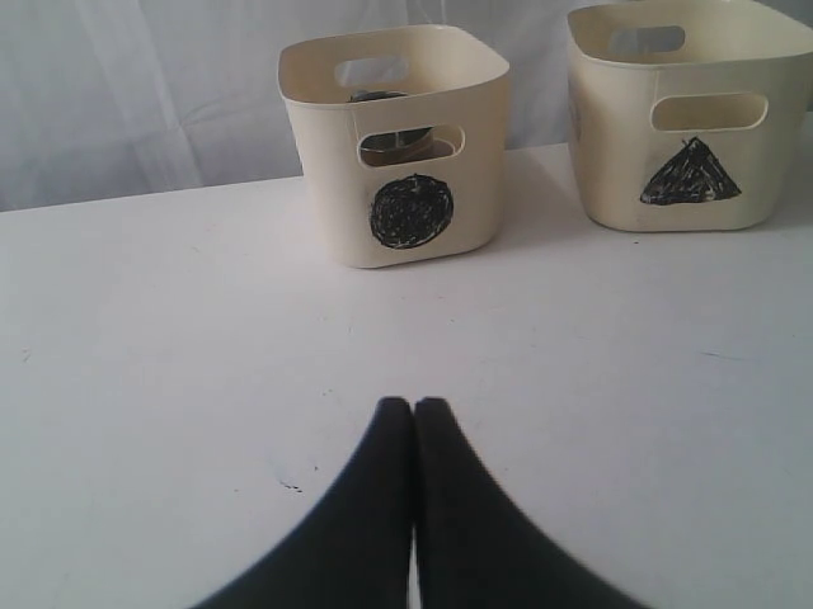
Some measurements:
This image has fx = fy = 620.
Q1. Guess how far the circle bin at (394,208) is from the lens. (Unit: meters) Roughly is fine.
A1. 0.49

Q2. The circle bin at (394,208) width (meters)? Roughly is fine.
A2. 0.16

